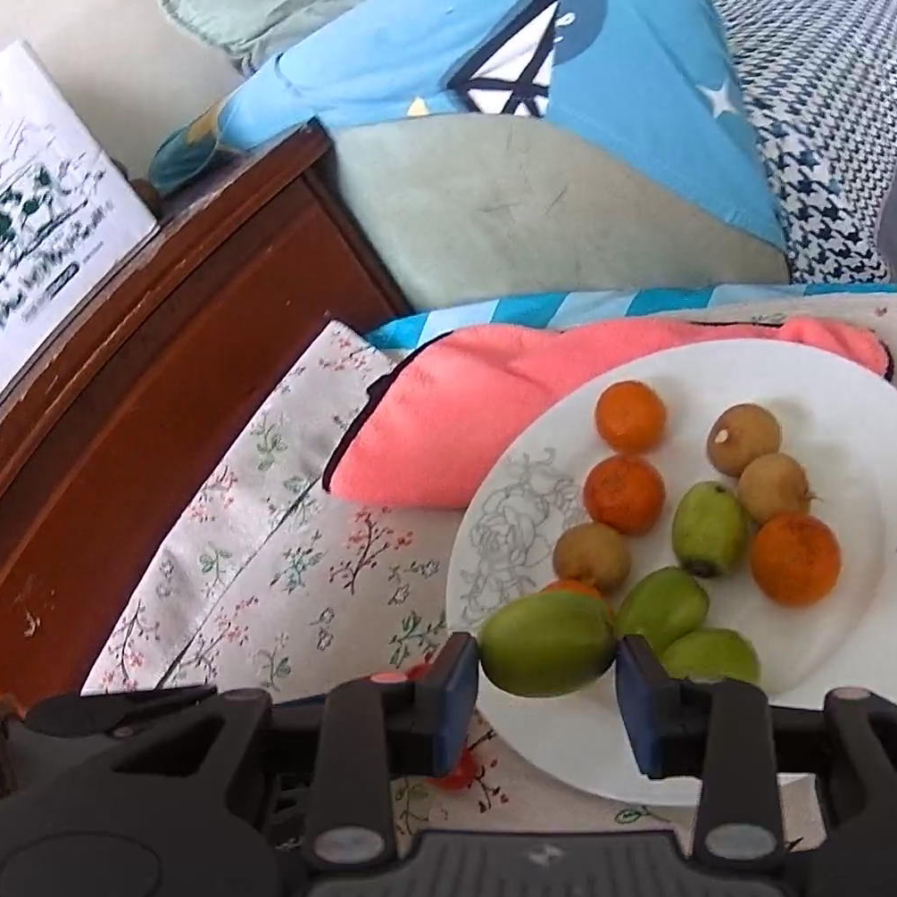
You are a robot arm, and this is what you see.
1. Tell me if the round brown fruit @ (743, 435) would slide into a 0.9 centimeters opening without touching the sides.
no
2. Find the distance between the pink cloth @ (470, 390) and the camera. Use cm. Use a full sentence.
From the lens, the pink cloth @ (470, 390) is about 35.1 centimeters away.
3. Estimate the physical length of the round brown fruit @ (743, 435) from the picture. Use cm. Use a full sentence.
The estimated length of the round brown fruit @ (743, 435) is 3.1 centimeters.
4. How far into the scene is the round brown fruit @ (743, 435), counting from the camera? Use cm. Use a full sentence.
The distance between the lens and the round brown fruit @ (743, 435) is 24.3 centimeters.
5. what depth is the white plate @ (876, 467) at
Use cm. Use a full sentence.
From the viewpoint of this photo, the white plate @ (876, 467) is 23.2 centimeters away.
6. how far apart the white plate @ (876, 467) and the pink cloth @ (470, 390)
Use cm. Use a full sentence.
In the real scene, the white plate @ (876, 467) and the pink cloth @ (470, 390) are separated by 20.9 centimeters, point to point.
